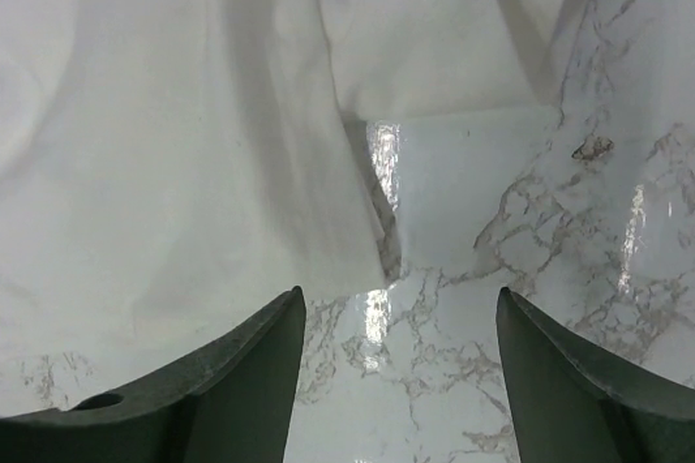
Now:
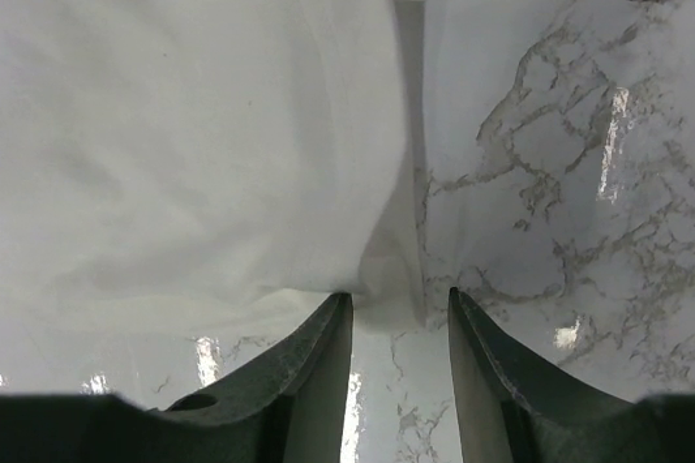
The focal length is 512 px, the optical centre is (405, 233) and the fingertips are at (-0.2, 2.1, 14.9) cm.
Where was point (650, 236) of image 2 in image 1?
[601, 320]
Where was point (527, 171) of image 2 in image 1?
[510, 271]
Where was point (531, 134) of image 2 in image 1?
[512, 245]
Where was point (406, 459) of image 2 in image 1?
out of view
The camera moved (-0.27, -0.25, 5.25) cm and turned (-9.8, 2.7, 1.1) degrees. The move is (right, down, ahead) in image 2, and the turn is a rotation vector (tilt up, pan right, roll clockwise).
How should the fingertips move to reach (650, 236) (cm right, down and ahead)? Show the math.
Same point in image 1: (601, 320)
Lens distortion: small
With the camera's turn undone = (601, 320) rotated by (9.8, -2.7, -1.1) degrees = (572, 227)
Disparity in x = 572 - 650 = -78 px
Pixels from centre = 572 - 405 = 167 px
Depth = (focal length * move right - pixels from centre * move ahead) / disparity = (512 * (-0.27) - 167 * 5.25) / (-78) = (-138.24 - 876.75) / (-78) = -1014.99 / (-78) = 13.0 cm
Right of the camera = (x - centre x) * depth / focal length = (650 - 405) * 13.0 / 512 = 6.2 cm
Down from the camera = (y - centre y) * depth / focal length = (236 - 233) * 13.0 / 512 = 0.1 cm
Offset = (right, down, depth) - fingertips = (6.2, 0.1, 13.0) - (-0.2, 2.1, 14.9) = (6.4, -2.0, -1.9) cm
Between the fingers? no
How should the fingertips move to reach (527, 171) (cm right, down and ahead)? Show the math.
Same point in image 1: (510, 271)
Lens distortion: small
With the camera's turn undone = (510, 271) rotated by (9.8, -2.7, -1.1) degrees = (485, 181)
Disparity in x = 485 - 527 = -42 px
Pixels from centre = 485 - 405 = 80 px
Depth = (focal length * move right - pixels from centre * move ahead) / disparity = (512 * (-0.27) - 80 * 5.25) / (-42) = (-138.24 - 420) / (-42) = -558.24 / (-42) = 13.3 cm
Right of the camera = (x - centre x) * depth / focal length = (527 - 405) * 13.3 / 512 = 3.2 cm
Down from the camera = (y - centre y) * depth / focal length = (171 - 233) * 13.3 / 512 = -1.6 cm
Offset = (right, down, depth) - fingertips = (3.2, -1.6, 13.3) - (-0.2, 2.1, 14.9) = (3.4, -3.7, -1.6) cm
Between the fingers? no
